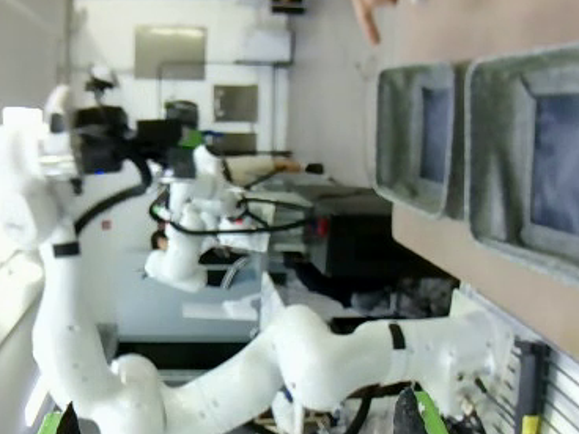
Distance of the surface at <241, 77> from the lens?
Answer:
21.1 ft
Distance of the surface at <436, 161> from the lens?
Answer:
3.1 ft
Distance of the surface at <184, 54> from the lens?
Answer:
20.7 ft
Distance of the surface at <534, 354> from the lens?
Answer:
2.8 ft
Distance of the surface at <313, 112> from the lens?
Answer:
18.0 ft
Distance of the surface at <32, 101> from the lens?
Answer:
15.6 ft
